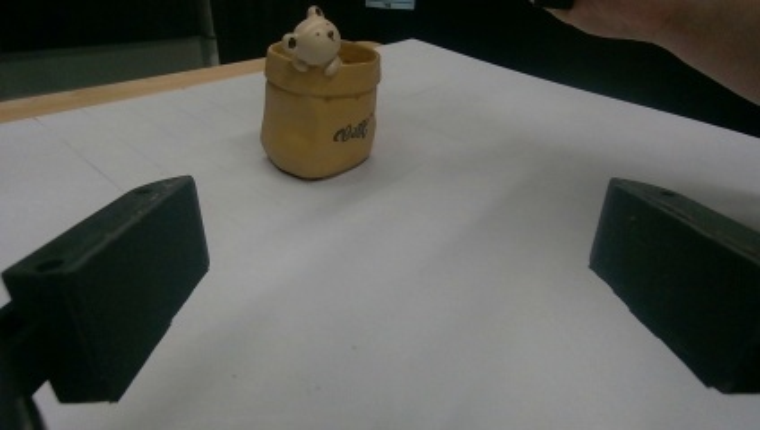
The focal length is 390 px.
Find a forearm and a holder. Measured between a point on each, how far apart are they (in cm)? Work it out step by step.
Forearm: at (682, 36), depth ≈ 22.2 cm
Holder: at (319, 108), depth ≈ 24.3 cm
Offset in the image plane ≈ 21.4 cm
Depth offset = 24.3 − 22.2 = 2.1 cm
Straight-line distance = √(offset in the image plane² + depth offset²) = √(21.4² + 2.1²) = 21.5 cm
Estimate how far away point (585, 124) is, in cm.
42.5
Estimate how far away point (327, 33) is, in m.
0.22
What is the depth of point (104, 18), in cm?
141.0
